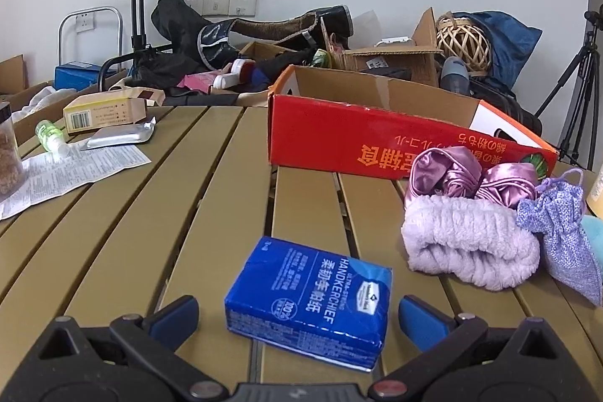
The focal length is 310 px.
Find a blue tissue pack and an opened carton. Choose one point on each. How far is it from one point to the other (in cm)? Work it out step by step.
Blue tissue pack: at (309, 302), depth ≈ 13.9 cm
Opened carton: at (104, 111), depth ≈ 35.8 cm
Difference across the image ≈ 33.6 cm
Depth difference = 35.8 − 13.9 = 21.9 cm
Straight-line distance = √(difference across the image² + depth difference²) = √(33.6² + 21.9²) = 40.1 cm
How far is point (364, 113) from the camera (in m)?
0.265
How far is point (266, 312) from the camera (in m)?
0.134
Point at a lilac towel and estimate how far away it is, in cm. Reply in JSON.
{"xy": [471, 246], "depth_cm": 17.8}
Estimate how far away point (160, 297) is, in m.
0.165
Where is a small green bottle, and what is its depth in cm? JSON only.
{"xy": [50, 135], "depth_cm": 29.4}
